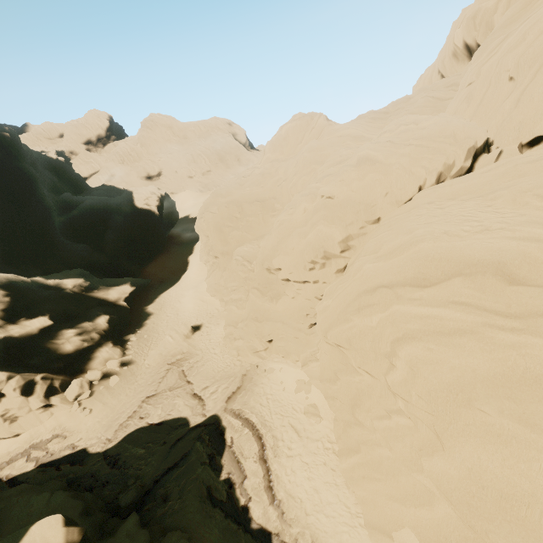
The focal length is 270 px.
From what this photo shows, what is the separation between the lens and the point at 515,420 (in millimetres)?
6172

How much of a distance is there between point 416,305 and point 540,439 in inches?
149

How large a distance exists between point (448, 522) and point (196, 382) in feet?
53.6

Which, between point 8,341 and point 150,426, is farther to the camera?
point 8,341

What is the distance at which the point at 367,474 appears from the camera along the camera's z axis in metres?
11.3

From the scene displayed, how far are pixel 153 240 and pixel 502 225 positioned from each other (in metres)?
45.6

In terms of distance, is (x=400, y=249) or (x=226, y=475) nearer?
(x=400, y=249)

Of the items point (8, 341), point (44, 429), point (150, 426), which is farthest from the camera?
point (8, 341)

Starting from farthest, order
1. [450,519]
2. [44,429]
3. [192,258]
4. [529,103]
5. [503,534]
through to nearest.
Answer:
[192,258] → [44,429] → [529,103] → [450,519] → [503,534]

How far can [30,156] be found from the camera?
135 feet

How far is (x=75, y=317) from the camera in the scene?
26.7 m

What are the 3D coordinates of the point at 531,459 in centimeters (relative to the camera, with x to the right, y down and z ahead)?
(570, 412, 595)

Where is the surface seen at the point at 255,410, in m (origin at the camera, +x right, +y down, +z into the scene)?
(-0.97, 8.57, 16.78)

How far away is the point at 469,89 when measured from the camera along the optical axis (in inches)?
649

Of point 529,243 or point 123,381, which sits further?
point 123,381

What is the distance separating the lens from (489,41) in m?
16.2

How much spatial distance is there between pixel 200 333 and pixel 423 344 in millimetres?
21844

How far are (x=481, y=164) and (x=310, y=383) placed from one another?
14.9 metres

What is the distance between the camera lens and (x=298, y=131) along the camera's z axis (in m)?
27.2

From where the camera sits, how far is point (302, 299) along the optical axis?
61.8 ft

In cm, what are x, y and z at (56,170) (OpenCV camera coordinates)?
(-4144, -1954, 5231)

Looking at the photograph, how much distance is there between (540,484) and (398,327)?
4.29m

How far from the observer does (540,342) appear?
6305mm
